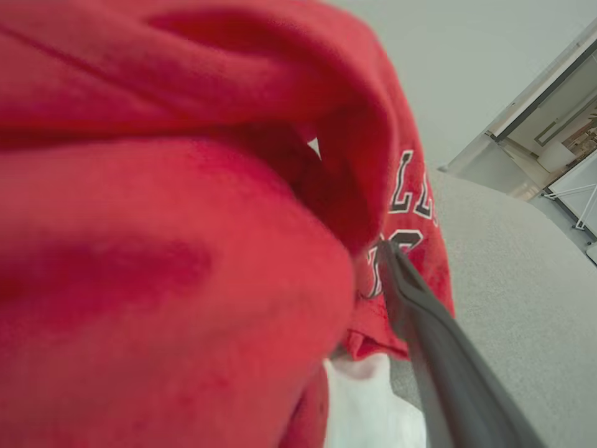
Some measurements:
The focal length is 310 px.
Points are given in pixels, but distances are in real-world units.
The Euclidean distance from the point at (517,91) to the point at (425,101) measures 29 cm.
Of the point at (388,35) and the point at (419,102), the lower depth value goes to the point at (388,35).
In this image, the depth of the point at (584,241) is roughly 249 cm.
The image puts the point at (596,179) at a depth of 261 cm.
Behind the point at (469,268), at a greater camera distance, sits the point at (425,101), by 45 cm.
